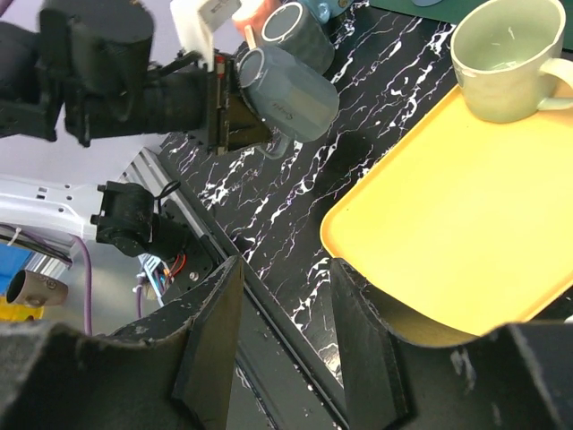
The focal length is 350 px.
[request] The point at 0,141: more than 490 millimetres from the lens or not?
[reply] Yes
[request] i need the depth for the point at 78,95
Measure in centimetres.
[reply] 27.3 centimetres
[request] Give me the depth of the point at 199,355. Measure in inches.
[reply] 3.1 inches
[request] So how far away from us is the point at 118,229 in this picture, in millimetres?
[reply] 454 millimetres
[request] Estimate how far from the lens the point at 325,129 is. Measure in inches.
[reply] 17.0 inches
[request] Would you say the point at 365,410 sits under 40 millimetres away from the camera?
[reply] No
